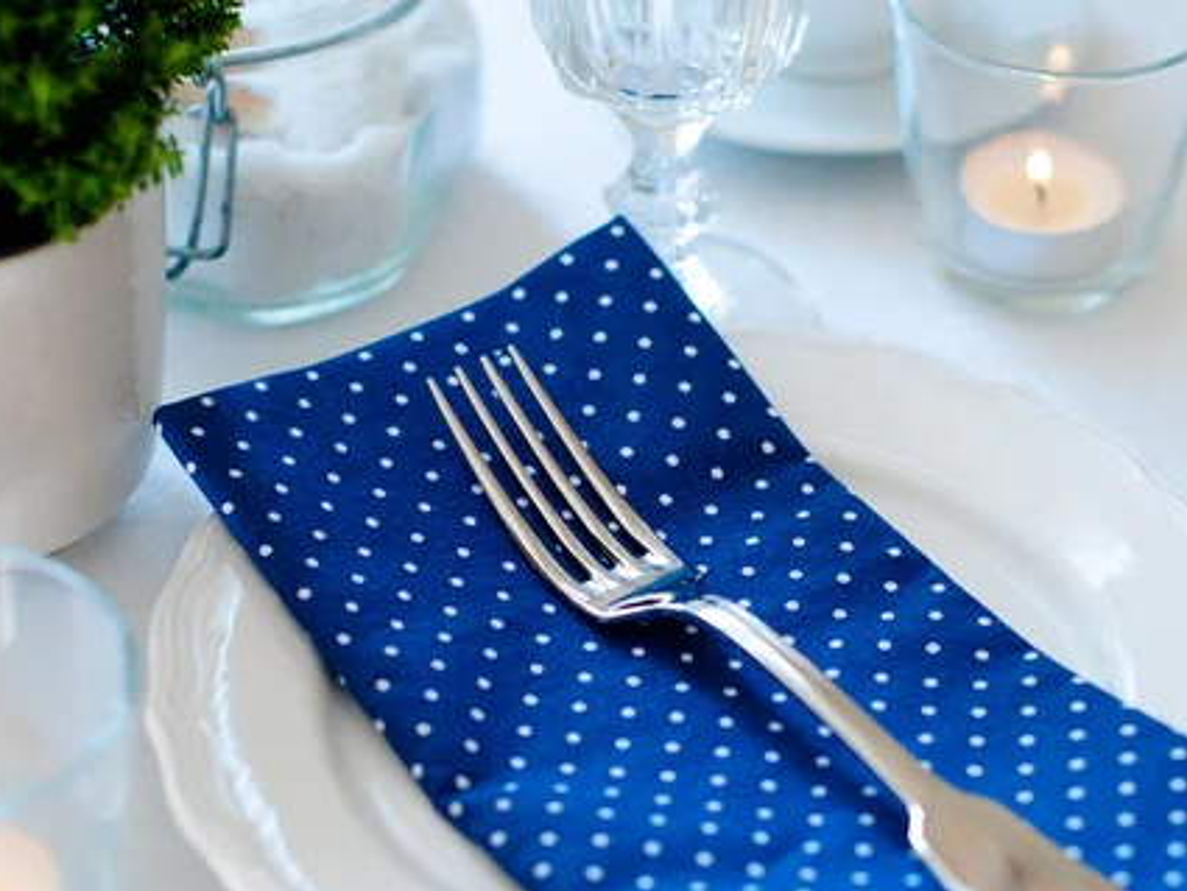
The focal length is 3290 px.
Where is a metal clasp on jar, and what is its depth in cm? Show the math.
Location: (208, 141)
Endpoints: (185, 272), (219, 68)
Size in pixels = sqrt((219 - 185)^2 + (272 - 68)^2) = 207 px
Actual size: about 5.0 cm
Distance from the camera = focal length * actual size / size in pixels = 3290 * 5.0 / 207 = 79.5 cm
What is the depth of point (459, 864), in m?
0.683
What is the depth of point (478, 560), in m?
0.748
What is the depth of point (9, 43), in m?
0.683
